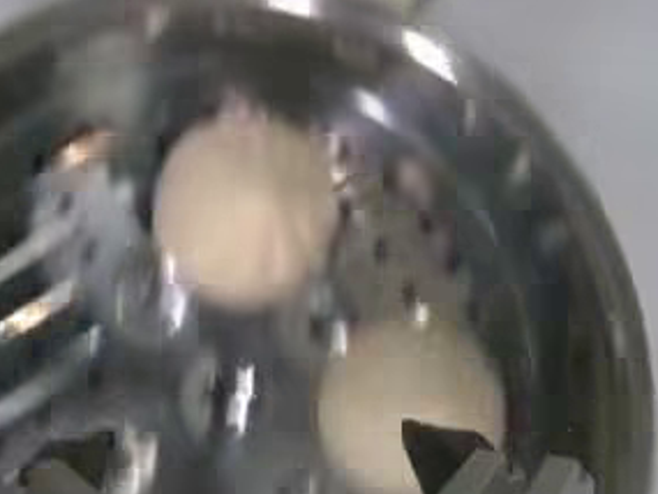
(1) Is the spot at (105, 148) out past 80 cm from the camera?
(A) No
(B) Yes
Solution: (A)
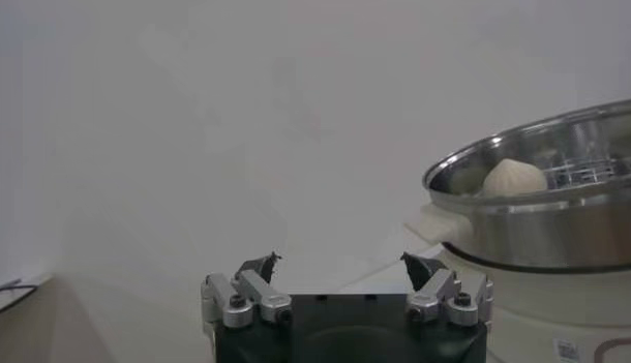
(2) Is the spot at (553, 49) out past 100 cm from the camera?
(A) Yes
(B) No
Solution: (B)
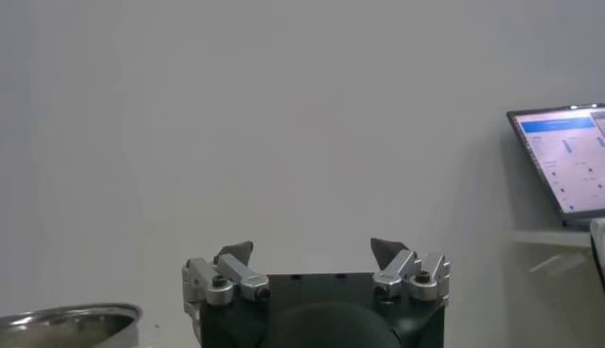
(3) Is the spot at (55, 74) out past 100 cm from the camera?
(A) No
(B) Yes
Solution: (A)
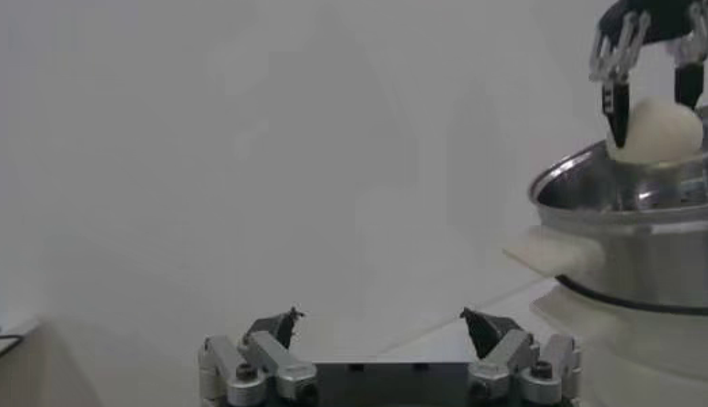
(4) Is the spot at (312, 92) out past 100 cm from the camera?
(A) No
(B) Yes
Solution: (A)
